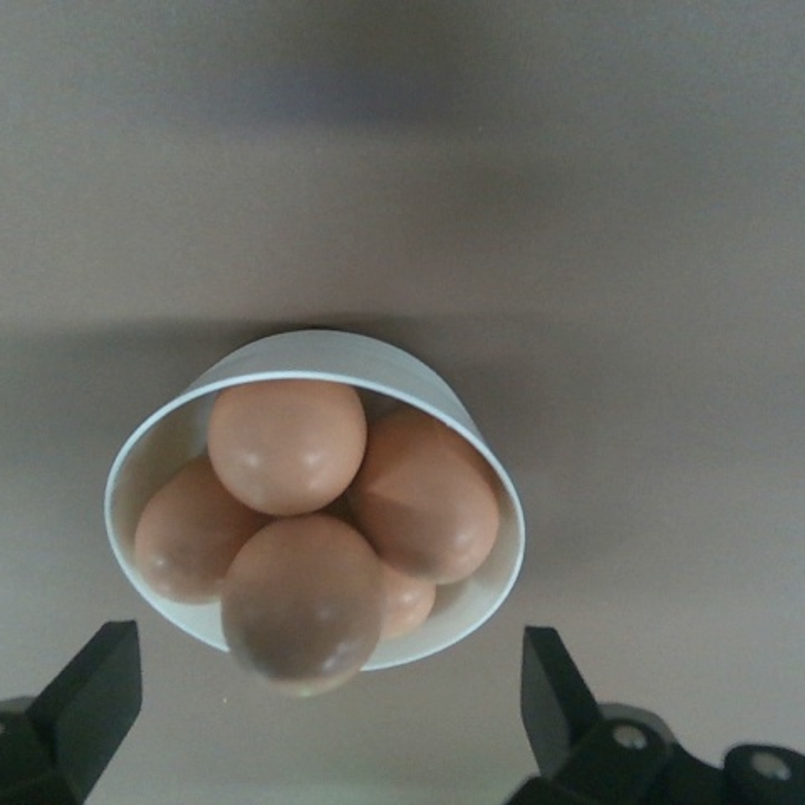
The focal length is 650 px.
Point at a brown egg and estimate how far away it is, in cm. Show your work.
Location: (284, 436)
Edge pixels: (208, 448), (363, 448)
Size in pixels = 363 - 208 = 155 px
Real size: about 3.9 cm
Depth = focal length * real size / size in pixels = 650 * 3.9 / 155 = 16.4 cm
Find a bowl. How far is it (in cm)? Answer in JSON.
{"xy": [384, 373], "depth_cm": 16.5}
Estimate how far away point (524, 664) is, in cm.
14.6
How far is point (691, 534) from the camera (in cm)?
24.0
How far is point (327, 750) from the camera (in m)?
0.334
